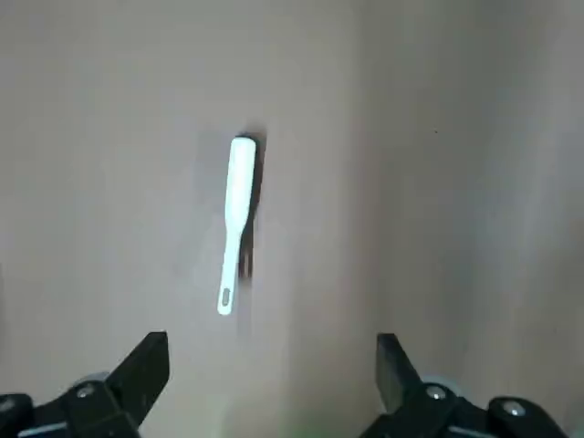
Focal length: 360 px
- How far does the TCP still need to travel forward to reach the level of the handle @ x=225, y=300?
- 38.3 cm
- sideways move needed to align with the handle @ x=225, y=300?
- left 10.4 cm
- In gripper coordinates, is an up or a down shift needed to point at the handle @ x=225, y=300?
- down
